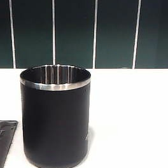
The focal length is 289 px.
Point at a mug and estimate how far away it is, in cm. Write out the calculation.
Position in the image: (54, 116)
Opposite edges: (22, 119), (89, 116)
Span in the image = √((89 - 22)² + (119 - 116)²) = 67 px
Real span ≈ 8.0 cm
Distance from the camera = focal length × real span / span in the image = 289 × 8.0 / 67 = 34.5 cm
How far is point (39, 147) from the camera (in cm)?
34.1
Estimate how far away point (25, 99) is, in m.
0.33
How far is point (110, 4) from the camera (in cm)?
52.1
